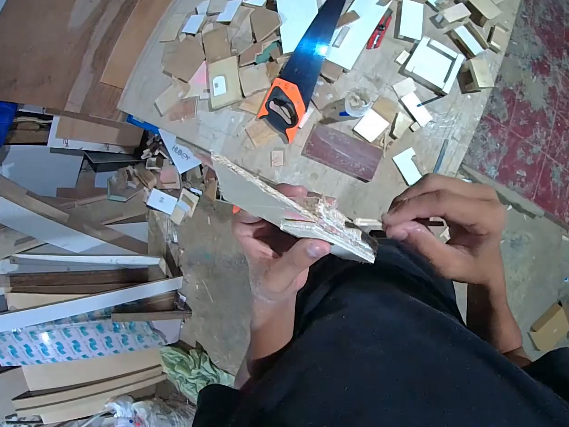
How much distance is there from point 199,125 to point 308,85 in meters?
0.353

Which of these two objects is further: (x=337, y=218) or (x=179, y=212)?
(x=179, y=212)

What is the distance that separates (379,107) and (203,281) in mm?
1468

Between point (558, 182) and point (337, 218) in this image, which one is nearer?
point (337, 218)

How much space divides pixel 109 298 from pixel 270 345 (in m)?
1.429

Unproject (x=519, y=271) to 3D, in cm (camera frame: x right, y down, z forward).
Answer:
(144.3, 36.4, 127.2)

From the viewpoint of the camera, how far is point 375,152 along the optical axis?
0.705m

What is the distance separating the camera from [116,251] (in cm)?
147.0

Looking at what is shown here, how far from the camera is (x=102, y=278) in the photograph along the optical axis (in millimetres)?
1318

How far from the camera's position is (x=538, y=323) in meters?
1.250

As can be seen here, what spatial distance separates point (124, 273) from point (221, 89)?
1340 millimetres

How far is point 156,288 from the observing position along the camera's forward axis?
158.0 centimetres

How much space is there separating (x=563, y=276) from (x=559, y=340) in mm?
569

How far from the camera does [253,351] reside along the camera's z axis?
0.338 m

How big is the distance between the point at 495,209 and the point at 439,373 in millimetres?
166

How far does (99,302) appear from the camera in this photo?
1259 mm

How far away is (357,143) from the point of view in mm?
710

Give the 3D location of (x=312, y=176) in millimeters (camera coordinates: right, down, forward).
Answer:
(77, -101, 764)

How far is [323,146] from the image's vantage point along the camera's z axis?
2.384 feet

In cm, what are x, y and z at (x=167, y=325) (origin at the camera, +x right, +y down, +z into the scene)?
(-83.5, 74.8, 171.9)
